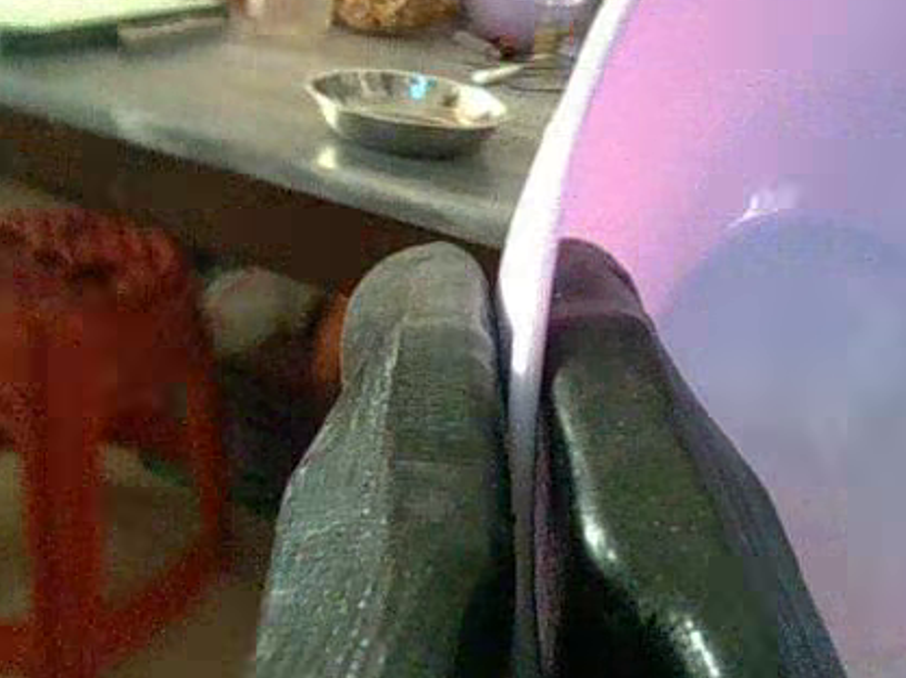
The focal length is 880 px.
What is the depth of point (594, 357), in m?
0.07
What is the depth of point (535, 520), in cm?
6.8
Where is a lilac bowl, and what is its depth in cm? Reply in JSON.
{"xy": [505, 3], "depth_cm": 98.5}
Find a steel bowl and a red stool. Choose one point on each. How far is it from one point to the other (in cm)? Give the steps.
Steel bowl: pixel (413, 124), depth ≈ 58.0 cm
Red stool: pixel (46, 329), depth ≈ 84.3 cm
Difference in the image plane ≈ 39.3 cm
Depth difference = 84.3 - 58.0 = 26.3 cm
Distance = sqrt(difference in the image plane^2 + depth difference^2) = sqrt(39.3^2 + 26.3^2) = 47.3 cm
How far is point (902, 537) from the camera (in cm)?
14.3
